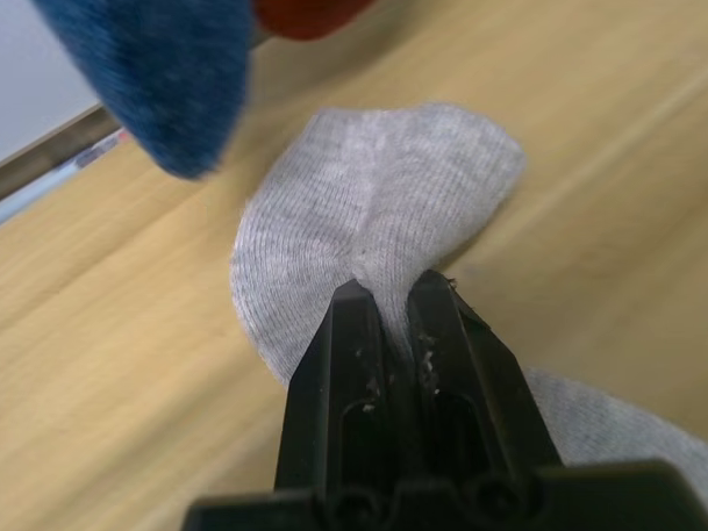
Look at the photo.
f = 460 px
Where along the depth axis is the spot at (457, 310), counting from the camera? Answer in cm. ~7.7 cm
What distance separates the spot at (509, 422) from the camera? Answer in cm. ~6.2 cm
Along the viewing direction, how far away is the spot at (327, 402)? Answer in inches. ~2.6 in
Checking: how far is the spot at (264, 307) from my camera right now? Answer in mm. ~112 mm
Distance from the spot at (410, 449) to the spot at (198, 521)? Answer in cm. ~3.0 cm
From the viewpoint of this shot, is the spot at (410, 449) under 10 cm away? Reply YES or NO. YES
